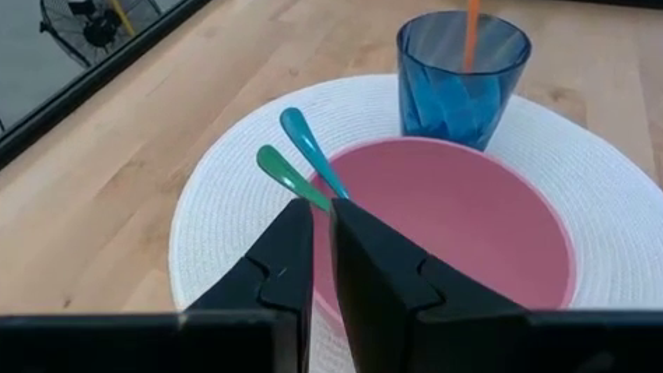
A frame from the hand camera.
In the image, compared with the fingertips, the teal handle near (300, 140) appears higher.
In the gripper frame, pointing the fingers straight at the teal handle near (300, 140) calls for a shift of 0.006 m to the right and 0.046 m down.
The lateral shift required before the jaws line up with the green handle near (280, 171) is 0.007 m to the left.
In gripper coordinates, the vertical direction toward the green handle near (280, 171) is down.
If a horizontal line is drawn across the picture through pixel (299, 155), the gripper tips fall below it.
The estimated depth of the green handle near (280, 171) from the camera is 0.271 m.
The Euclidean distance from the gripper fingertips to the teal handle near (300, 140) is 0.179 m.
